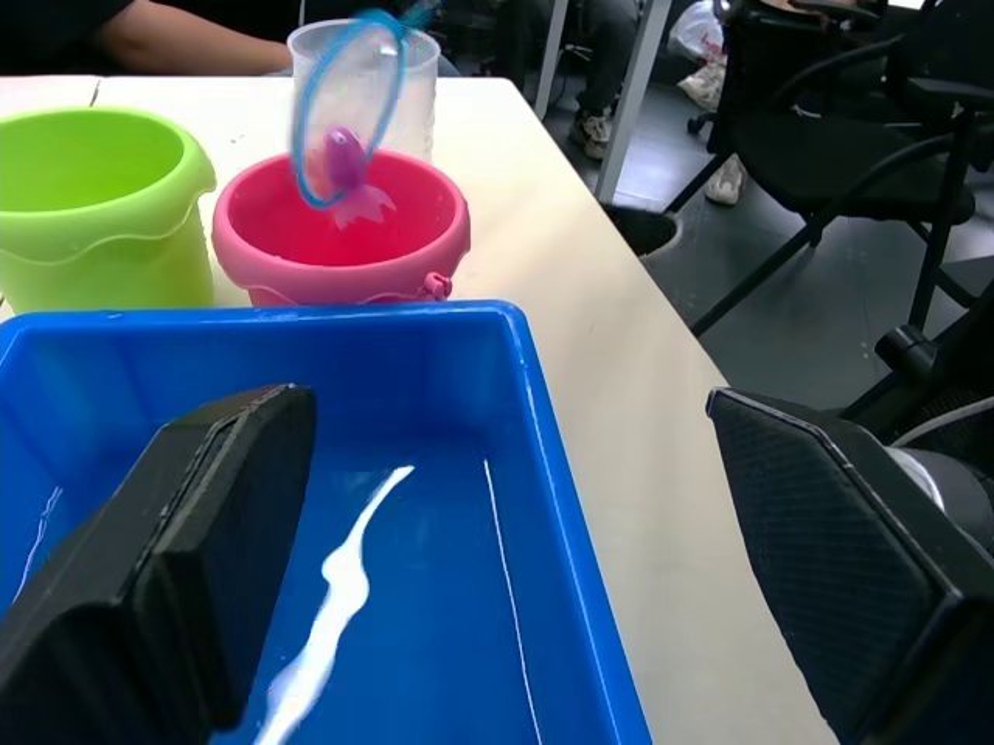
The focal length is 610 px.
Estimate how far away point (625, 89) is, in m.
1.096
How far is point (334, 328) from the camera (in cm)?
23.6
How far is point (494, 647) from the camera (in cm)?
21.1
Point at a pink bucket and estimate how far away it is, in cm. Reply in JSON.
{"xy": [267, 256], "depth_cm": 24.3}
